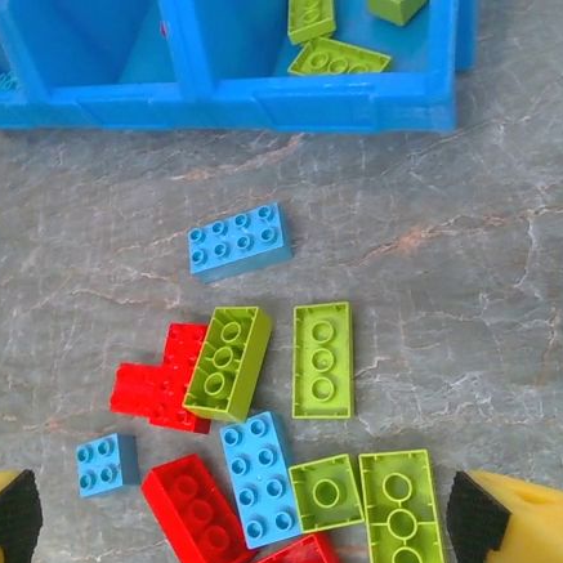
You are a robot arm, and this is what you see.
### If this photo were flipped left-to-right, would the light blue lego near (257, 454) appear to the right or left of the long lime green plastic brick near (406, 548)?
A. right B. left
A

### If the long lime green plastic brick near (406, 548) were shoved sideways into the light blue lego near (257, 454), which side of the long lime green plastic brick near (406, 548) would take the hit, left or right, as the camera sees it?
A. left B. right
A

